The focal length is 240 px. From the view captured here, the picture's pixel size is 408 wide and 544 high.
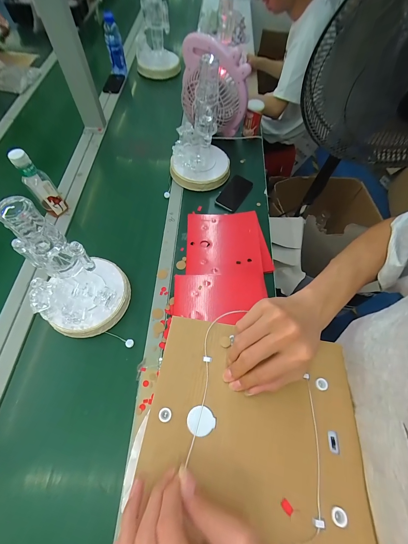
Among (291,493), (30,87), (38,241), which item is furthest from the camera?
(30,87)

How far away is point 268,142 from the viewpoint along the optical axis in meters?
1.327

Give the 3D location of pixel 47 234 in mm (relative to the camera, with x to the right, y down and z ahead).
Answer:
(-277, -67, 433)

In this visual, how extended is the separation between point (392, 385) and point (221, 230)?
612 mm

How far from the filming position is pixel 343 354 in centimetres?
30.7

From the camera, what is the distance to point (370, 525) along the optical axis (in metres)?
0.212

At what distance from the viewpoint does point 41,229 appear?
0.423m

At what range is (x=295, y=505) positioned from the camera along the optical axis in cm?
21.9

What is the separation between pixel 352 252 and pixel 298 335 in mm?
198

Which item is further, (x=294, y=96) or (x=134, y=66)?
(x=134, y=66)

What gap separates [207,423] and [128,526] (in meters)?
0.097

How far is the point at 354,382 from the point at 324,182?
2.175ft

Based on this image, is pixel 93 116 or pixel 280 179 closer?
pixel 93 116

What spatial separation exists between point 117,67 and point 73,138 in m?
0.482

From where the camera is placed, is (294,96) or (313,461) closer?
(313,461)

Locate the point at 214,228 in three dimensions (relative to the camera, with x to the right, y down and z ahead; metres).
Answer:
(0.034, -0.138, 0.777)

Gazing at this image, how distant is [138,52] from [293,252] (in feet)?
4.379

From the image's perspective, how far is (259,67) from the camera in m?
1.285

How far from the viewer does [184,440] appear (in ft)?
0.783

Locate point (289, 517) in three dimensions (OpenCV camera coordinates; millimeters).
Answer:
(75, 214, 213)

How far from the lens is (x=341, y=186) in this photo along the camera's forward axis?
1.272m

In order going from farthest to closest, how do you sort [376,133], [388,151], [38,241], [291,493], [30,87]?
[30,87] > [388,151] > [376,133] > [38,241] > [291,493]

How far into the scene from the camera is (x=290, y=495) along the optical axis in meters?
0.223
